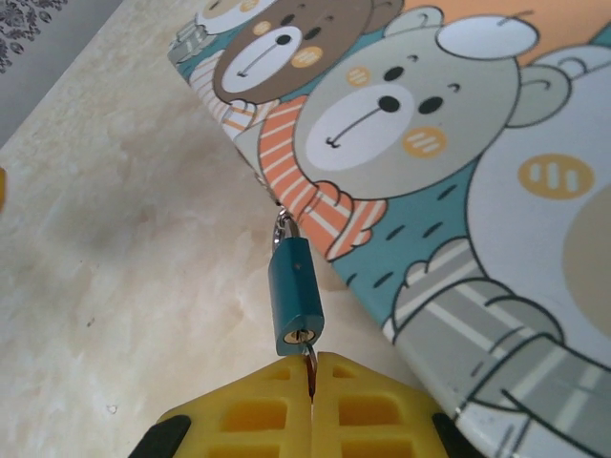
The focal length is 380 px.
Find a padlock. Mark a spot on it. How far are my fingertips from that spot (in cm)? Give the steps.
Where the fingertips would meet: pixel (308, 374), depth ≈ 9.3 cm
Padlock: pixel (293, 295), depth ≈ 9.3 cm
Forward = object depth - fingertip depth = 9.3 - 9.3 = 0.0 cm
Right of the fingertips ≈ -0.4 cm
Down from the fingertips ≈ -2.0 cm
Straight-line distance = √(forward² + right² + down²) = √(0.0² + (-0.4)² + (-2.0)²) = 2.0 cm
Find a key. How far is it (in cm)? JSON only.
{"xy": [310, 370], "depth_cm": 8.1}
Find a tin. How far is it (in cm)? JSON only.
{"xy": [458, 143], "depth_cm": 6.2}
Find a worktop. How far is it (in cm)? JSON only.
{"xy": [105, 239], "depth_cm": 24.1}
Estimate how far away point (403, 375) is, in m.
0.118
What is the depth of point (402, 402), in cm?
6.8
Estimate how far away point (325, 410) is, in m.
0.065
